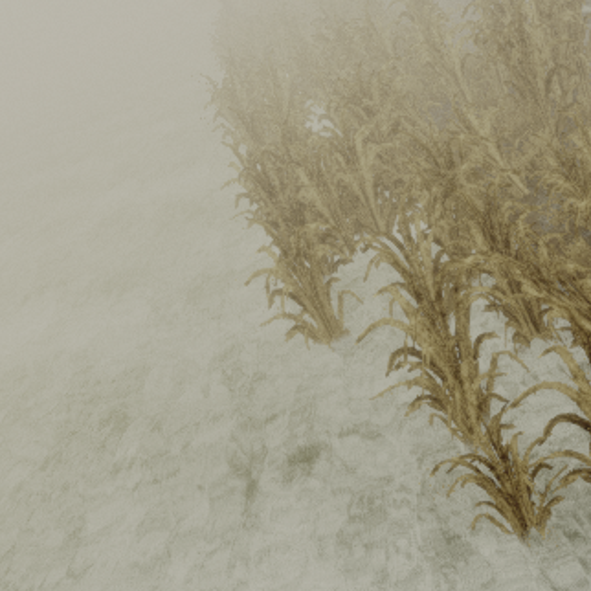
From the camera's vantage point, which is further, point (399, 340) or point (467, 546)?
point (399, 340)

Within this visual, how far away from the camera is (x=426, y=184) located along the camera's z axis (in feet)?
18.5

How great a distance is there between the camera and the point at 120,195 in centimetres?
1484

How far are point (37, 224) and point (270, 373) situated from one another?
1165 cm

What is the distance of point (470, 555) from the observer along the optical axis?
14.6ft

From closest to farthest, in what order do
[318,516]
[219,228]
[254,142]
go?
[318,516], [254,142], [219,228]

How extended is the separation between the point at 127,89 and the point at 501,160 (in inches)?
1076

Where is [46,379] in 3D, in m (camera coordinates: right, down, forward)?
(-3.74, 1.19, 8.82)

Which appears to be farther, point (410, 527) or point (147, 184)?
point (147, 184)

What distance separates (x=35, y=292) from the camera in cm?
1177

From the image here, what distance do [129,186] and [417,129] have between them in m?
9.43

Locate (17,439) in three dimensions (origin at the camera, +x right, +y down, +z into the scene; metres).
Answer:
(-3.69, 1.84, 7.87)

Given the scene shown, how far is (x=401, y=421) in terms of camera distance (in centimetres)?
558

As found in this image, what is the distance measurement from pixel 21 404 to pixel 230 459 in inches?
162

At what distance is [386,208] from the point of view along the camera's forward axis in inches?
288

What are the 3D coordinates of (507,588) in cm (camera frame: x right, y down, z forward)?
(135, 184, 420)

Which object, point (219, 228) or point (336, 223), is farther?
point (219, 228)

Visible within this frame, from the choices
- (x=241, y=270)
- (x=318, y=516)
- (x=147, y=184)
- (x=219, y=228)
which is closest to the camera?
(x=318, y=516)

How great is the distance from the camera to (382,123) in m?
7.91

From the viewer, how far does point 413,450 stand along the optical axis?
529 centimetres

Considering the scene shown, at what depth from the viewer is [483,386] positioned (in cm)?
551

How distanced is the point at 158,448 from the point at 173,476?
1.67ft
